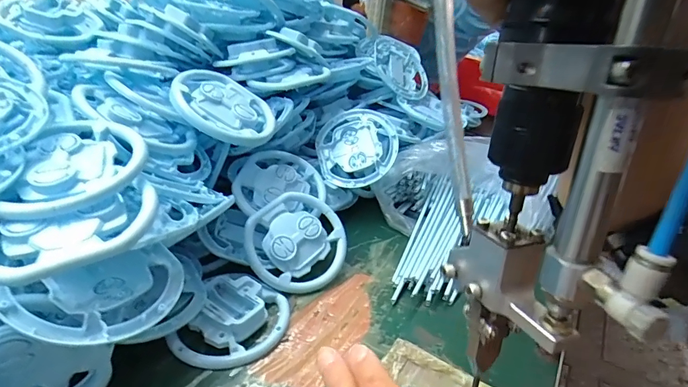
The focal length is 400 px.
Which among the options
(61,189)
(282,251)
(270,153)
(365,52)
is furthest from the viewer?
(365,52)

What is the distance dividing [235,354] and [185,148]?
18.6 centimetres

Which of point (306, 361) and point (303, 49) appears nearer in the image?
point (306, 361)

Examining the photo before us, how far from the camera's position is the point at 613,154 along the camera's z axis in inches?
4.43

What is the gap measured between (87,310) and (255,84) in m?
0.317

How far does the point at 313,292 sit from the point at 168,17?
33.9 cm

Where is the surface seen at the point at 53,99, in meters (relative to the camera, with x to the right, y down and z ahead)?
(-0.242, -0.078, 0.334)

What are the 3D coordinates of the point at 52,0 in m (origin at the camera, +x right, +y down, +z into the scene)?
(-0.330, -0.218, 0.454)

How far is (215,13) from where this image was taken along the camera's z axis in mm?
470

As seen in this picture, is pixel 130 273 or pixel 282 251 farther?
pixel 282 251

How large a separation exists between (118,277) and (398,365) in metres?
0.208

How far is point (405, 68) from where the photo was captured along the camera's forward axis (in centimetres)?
60.4

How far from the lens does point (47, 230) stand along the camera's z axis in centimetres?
23.4

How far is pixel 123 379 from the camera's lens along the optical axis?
0.298 metres

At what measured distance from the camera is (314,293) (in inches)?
15.53

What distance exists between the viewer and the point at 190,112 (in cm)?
36.7

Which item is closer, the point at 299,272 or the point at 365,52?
the point at 299,272

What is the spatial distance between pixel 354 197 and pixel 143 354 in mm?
298

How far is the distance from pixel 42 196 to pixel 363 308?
10.62 inches

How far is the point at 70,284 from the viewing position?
242mm

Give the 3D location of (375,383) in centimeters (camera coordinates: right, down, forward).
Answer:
(1.4, 8.4, 17.8)

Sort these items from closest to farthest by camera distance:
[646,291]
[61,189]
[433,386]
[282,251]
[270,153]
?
[646,291]
[61,189]
[433,386]
[282,251]
[270,153]

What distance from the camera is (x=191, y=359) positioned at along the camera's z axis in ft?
1.048
